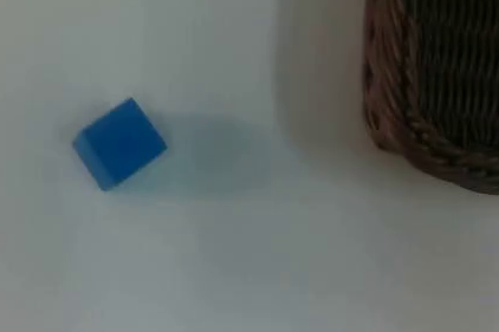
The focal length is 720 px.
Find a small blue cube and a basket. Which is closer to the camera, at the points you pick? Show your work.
Small blue cube: pixel (122, 142), depth: about 32.1 cm
Basket: pixel (449, 12), depth: about 39.7 cm
Comparison: 32.1 < 39.7
Closer: small blue cube
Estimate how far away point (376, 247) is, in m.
0.373
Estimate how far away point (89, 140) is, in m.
0.318
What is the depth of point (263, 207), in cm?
36.1
